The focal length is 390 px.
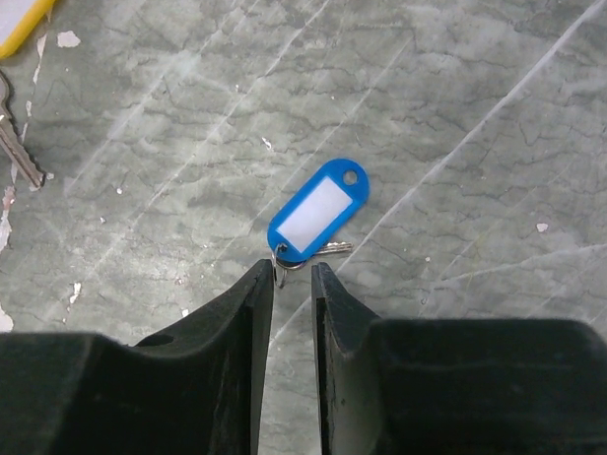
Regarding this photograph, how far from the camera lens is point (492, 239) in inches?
6.23

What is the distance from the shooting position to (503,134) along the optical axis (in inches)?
5.90

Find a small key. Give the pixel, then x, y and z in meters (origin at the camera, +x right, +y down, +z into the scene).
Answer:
[334,248], at (0.013, 0.009, 0.161)

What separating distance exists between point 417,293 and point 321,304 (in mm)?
77

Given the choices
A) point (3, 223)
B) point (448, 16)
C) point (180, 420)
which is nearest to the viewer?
point (180, 420)

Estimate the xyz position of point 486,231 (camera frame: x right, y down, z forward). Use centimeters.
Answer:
(7.5, 0.2, 15.8)

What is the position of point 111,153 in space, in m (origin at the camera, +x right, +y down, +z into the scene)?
(-0.077, -0.030, 0.155)

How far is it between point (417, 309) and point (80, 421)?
151mm

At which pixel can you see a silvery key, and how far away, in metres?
(9,127), 0.153 metres

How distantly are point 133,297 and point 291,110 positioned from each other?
0.103m

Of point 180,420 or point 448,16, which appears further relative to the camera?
point 448,16

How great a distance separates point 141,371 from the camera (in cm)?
4.0

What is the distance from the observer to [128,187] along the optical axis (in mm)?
158

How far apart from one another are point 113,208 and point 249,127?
0.215 ft

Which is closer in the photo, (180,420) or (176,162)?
(180,420)

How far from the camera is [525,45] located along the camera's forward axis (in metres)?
0.143

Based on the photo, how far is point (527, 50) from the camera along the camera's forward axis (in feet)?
0.471

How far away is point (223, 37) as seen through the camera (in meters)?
0.146

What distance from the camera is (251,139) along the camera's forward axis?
15.3cm
